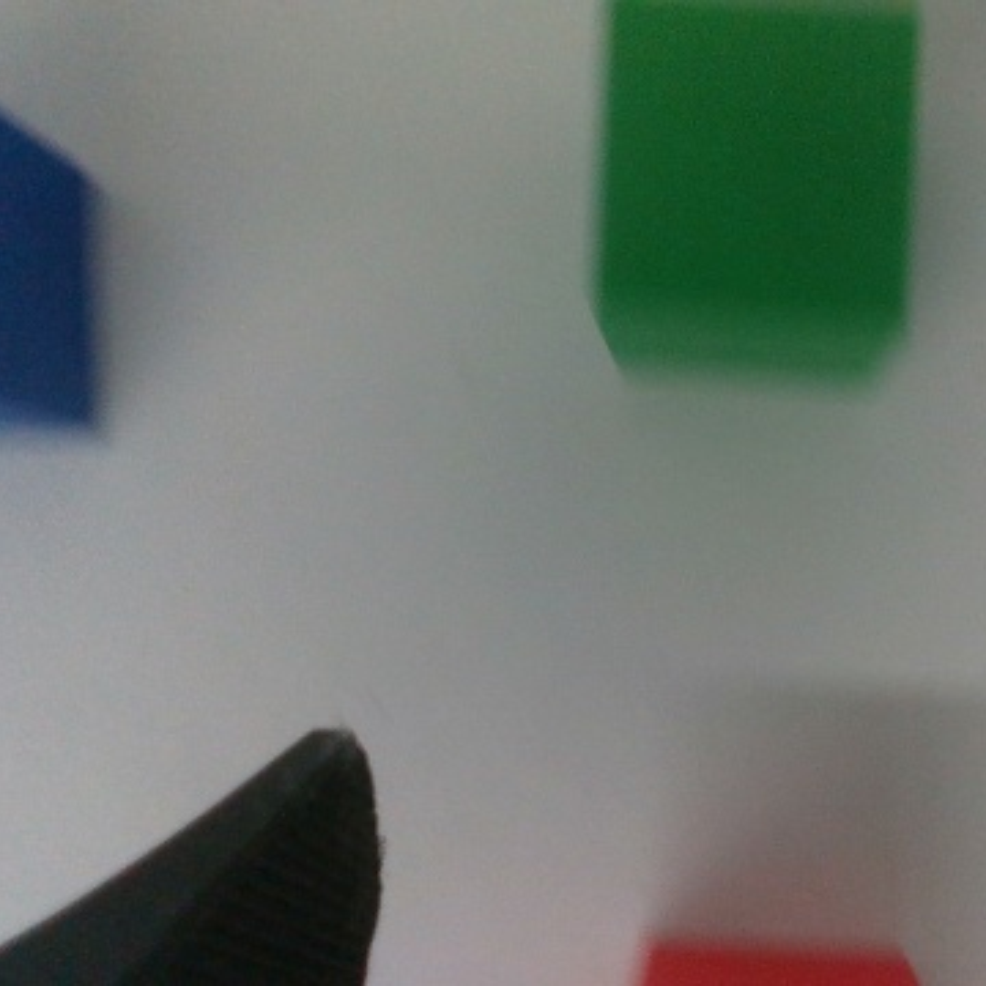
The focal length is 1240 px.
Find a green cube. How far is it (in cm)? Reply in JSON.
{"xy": [757, 190], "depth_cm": 19.4}
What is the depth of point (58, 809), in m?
0.244
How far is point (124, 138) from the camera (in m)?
0.250
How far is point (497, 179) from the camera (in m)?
0.248
